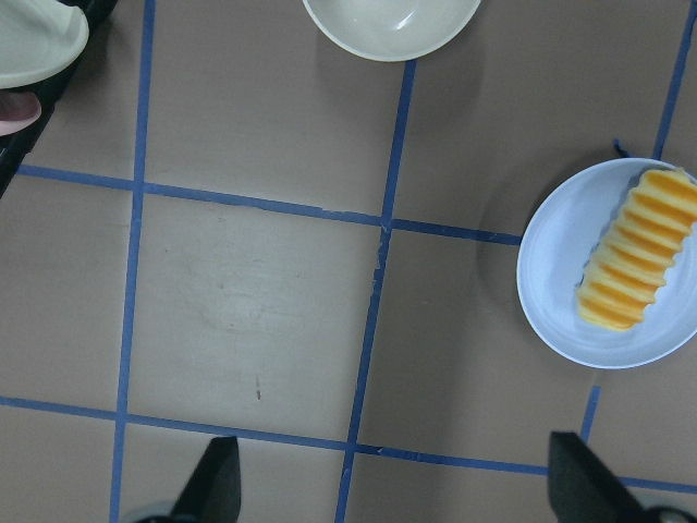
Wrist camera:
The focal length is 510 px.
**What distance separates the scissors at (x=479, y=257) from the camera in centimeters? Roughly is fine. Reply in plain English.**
I'd need a view that shows the scissors, and this one doesn't.

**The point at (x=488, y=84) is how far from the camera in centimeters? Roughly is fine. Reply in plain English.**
46 cm, roughly.

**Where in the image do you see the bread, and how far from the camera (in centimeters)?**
(x=637, y=262), 46 cm

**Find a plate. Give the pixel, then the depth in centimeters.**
(x=557, y=272), 50 cm

